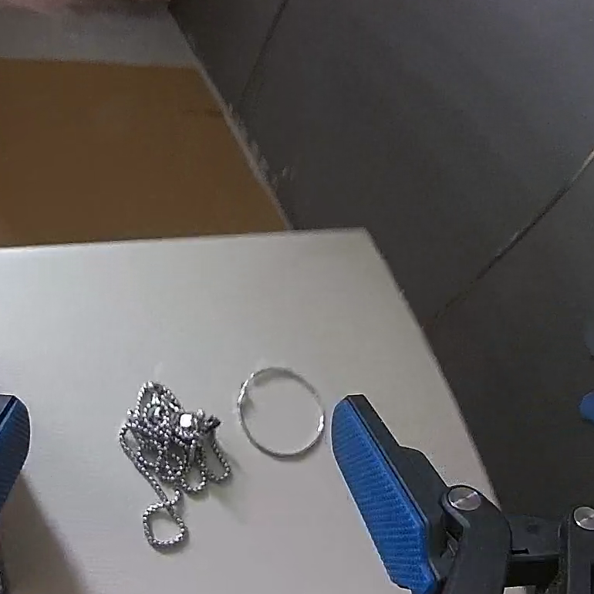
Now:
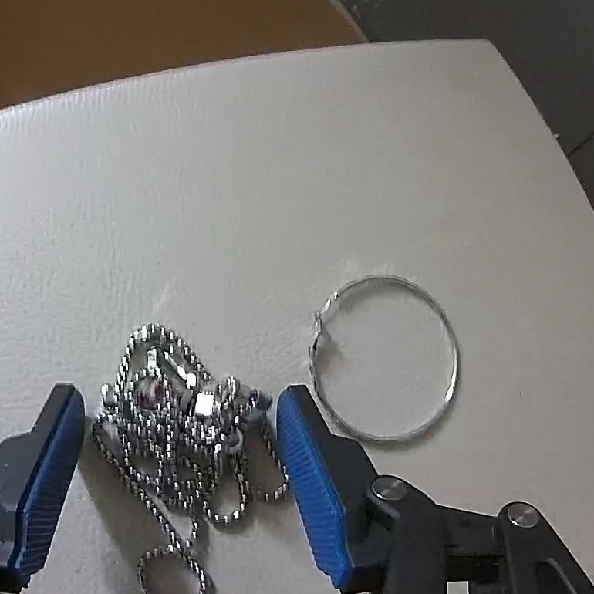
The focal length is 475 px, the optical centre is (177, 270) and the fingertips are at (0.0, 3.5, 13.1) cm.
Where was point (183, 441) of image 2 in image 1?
[174, 441]
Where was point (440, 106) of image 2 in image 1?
[322, 277]
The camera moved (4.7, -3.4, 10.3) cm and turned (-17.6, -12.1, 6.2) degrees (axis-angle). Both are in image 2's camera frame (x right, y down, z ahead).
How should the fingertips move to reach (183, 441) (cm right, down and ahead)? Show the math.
Match in image 1: (174, 441)
Lens distortion: small
With the camera's turn undone = (174, 441) rotated by (17.6, 12.1, -6.2) degrees = (284, 284)
Shift in y = 284 - 441 = -157 px
Pixels from centre = 284 - 270 = 14 px
Depth = (focal length * move down - pixels from centre * move ahead) / shift = (475 * (-3.4) - 14 * 10.3) / (-157) = (-1615 - 144.2) / (-157) = -1759.2 / (-157) = 11.2 cm
Right of the camera: about 0.2 cm
Down from the camera: about 4.2 cm
Offset = (right, down, depth) - fingertips = (0.2, 4.2, 11.2) - (0.0, 3.5, 13.1) = (0.2, 0.7, -1.9) cm
Would closing now pinch that exact spot? yes
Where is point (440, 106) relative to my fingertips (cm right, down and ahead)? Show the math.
Match in image 1: (322, 277)
Lens distortion: too large to triangulate
Depth by eye: about 16.2 cm
Right of the camera: about 10.6 cm
Down from the camera: about -6.6 cm
Offset = (right, down, depth) - fingertips = (10.6, -6.6, 16.2) - (0.0, 3.5, 13.1) = (10.6, -10.1, 3.1) cm
Would closing now pinch that exact spot? no
